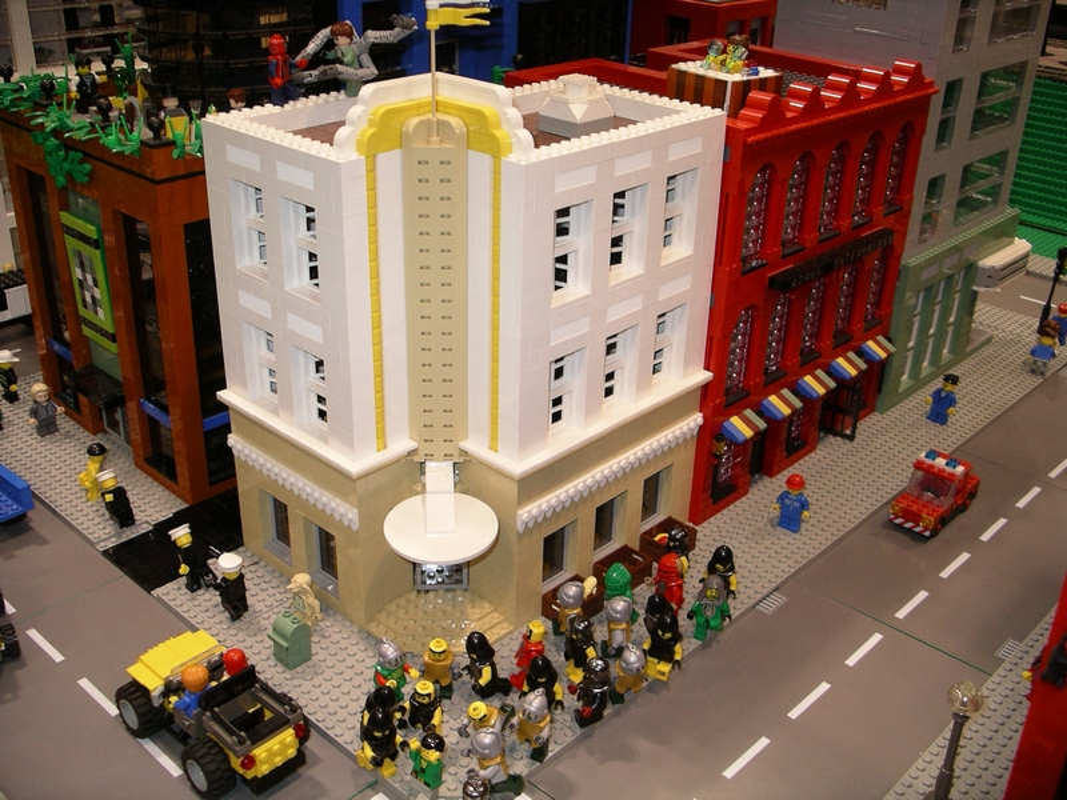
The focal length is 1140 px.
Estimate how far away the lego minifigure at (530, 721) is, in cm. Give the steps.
Edges: (540, 688), (537, 762)
Physical size ~ 3.8 cm
Size in pixels = sqrt((540 - 537)**2 + (762 - 688)**2) = 74 px
Depth = focal length * physical size / size in pixels = 1140 * 3.8 / 74 = 58.5 cm
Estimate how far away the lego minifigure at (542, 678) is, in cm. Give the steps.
Edges: (535, 656), (560, 709)
Physical size ~ 3.2 cm
Size in pixels = sqrt((560 - 535)**2 + (709 - 656)**2) = 59 px
Depth = focal length * physical size / size in pixels = 1140 * 3.2 / 59 = 61.8 cm
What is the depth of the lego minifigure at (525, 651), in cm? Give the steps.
Edges: (541, 622), (515, 688)
Physical size ~ 4.0 cm
Size in pixels = sqrt((541 - 515)**2 + (688 - 622)**2) = 71 px
Depth = focal length * physical size / size in pixels = 1140 * 4.0 / 71 = 64.2 cm
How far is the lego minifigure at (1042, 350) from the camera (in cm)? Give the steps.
Edges: (1055, 320), (1035, 373)
Physical size ~ 5.2 cm
Size in pixels = sqrt((1055 - 1035)**2 + (373 - 320)**2) = 57 px
Depth = focal length * physical size / size in pixels = 1140 * 5.2 / 57 = 104.0 cm
